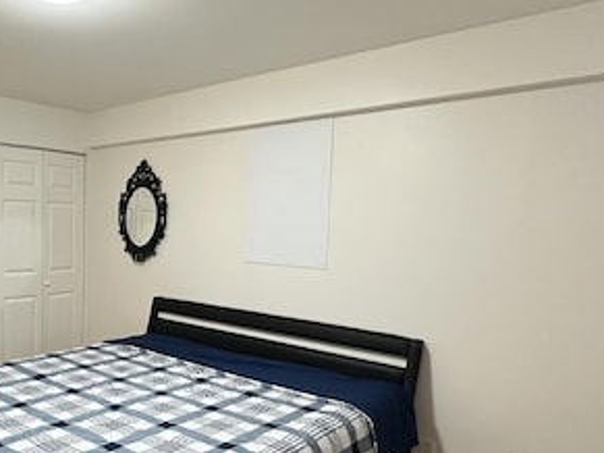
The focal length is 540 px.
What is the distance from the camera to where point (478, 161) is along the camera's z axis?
119 inches

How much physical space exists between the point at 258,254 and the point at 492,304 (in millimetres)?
1419

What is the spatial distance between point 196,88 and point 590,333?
2.72 m

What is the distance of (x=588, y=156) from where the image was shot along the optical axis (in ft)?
9.23

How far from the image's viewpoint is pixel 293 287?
3533 mm

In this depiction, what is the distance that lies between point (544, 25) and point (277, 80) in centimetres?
141

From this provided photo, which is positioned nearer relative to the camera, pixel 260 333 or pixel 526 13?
pixel 526 13

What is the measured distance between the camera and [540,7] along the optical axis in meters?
2.74

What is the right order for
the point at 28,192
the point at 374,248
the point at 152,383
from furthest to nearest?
the point at 28,192 > the point at 374,248 > the point at 152,383

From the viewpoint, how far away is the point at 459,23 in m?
2.88

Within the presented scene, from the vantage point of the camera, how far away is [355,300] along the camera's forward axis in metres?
3.32

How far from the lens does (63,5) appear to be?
228cm

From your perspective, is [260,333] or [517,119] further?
[260,333]

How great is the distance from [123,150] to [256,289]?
1.78 m

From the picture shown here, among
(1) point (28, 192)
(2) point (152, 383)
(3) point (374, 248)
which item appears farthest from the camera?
(1) point (28, 192)

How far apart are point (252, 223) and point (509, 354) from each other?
167 centimetres

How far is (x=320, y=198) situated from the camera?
345 centimetres

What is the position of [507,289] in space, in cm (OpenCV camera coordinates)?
(95, 32, 296)

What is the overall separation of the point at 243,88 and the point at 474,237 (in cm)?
169

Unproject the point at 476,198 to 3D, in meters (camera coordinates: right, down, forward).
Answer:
(0.83, -0.13, 3.03)

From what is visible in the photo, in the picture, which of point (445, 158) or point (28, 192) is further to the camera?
point (28, 192)

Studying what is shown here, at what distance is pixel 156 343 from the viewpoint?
3594 mm

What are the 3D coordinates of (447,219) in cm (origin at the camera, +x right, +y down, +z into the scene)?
(71, -3, 310)
